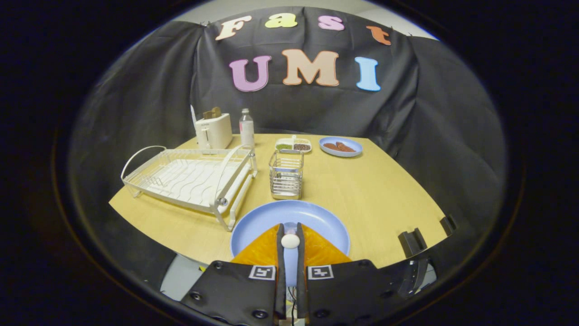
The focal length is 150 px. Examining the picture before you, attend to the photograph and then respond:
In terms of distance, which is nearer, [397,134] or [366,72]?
[366,72]

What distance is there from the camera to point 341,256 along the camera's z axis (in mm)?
81

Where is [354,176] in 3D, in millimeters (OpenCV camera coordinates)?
(215, 30, 471)

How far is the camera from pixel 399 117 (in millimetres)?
773

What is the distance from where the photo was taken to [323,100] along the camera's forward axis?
0.826 m

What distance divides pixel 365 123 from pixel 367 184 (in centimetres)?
63.0

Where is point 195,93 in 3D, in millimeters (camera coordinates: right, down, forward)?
(-738, -665, 808)

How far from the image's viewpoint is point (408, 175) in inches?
18.59

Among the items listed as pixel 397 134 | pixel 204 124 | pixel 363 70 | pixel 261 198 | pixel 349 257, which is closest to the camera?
pixel 349 257

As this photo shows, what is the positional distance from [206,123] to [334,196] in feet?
1.894

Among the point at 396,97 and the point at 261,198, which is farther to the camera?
the point at 396,97

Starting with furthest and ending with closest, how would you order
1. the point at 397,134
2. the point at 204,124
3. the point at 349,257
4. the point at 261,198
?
the point at 397,134
the point at 204,124
the point at 261,198
the point at 349,257

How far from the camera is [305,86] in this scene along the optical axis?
790mm

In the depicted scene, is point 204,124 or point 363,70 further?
point 363,70

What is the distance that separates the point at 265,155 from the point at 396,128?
904 millimetres

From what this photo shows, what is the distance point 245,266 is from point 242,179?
1.177 ft

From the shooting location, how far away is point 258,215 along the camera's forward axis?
0.297 m

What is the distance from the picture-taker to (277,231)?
0.419 feet

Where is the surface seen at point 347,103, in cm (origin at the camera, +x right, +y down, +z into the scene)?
(35.5, -47.7, 81.3)

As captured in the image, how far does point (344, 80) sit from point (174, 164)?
1.075 metres

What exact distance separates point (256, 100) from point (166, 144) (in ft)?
2.351

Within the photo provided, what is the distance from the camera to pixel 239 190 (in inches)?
15.78

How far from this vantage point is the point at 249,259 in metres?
0.080
